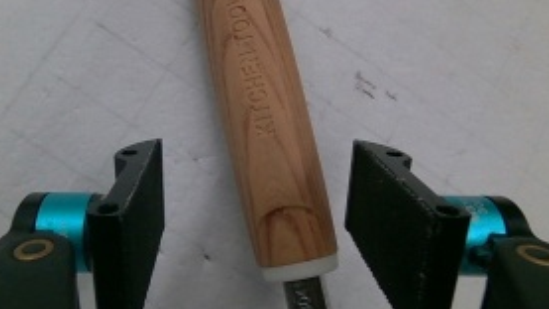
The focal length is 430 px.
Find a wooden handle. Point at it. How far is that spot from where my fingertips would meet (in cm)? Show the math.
Where the fingertips would meet: pixel (252, 183), depth ≈ 11.4 cm
Wooden handle: pixel (266, 125), depth ≈ 10.8 cm
Forward = object depth - fingertip depth = 10.8 - 11.4 = -0.6 cm
Right of the fingertips ≈ 0.3 cm
Down from the fingertips ≈ -1.5 cm
Straight-line distance = √(forward² + right² + down²) = √((-0.6)² + 0.3² + (-1.5)²) = 1.6 cm
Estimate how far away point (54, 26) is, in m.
0.120
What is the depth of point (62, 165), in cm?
11.7
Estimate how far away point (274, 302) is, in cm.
12.3
